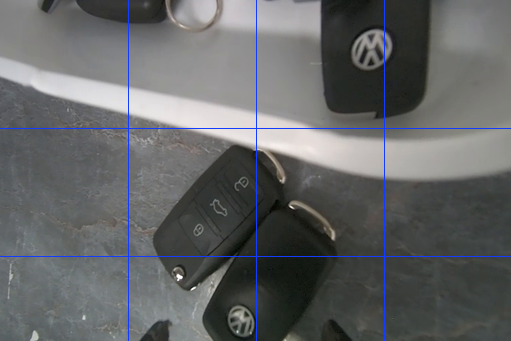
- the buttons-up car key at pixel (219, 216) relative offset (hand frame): left 0.012 meters, up 0.029 meters, forward 0.026 meters
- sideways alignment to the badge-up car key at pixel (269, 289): right 0.009 meters
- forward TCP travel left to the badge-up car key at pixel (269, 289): 0.008 meters
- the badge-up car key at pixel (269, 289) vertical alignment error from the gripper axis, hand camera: up 0.009 meters
